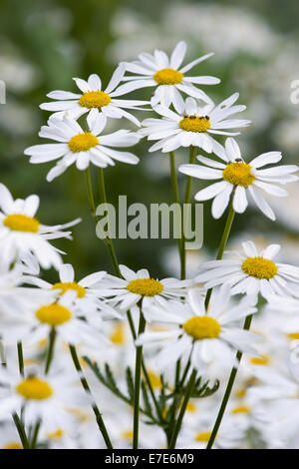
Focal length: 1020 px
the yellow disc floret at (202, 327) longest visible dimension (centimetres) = 1
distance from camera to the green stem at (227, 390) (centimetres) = 34
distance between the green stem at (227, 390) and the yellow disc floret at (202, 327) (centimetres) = 4
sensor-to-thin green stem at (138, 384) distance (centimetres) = 33
